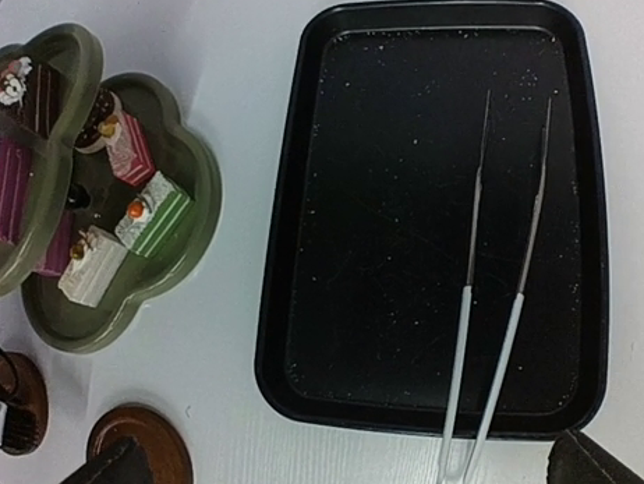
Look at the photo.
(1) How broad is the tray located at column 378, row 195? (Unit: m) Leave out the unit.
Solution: 0.241
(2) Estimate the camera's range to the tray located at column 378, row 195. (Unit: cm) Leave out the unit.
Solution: 36.5
